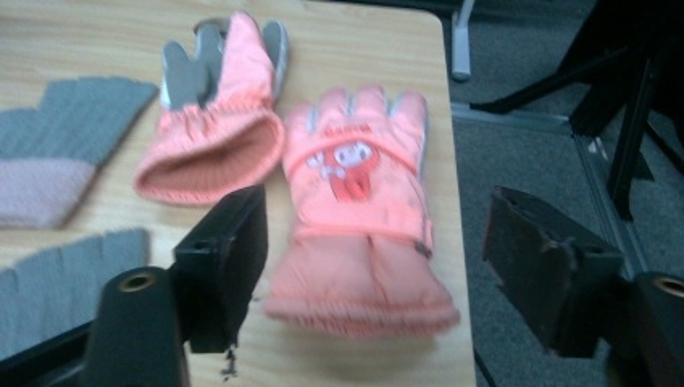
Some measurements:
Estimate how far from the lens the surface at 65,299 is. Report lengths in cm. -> about 19.2 cm
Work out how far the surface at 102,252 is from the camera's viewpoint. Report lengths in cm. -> about 21.1 cm
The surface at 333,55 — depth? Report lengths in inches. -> about 14.2 in
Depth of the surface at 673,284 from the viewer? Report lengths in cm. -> about 6.2 cm
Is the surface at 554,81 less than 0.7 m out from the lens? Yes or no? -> no
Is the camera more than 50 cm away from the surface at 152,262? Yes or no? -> no
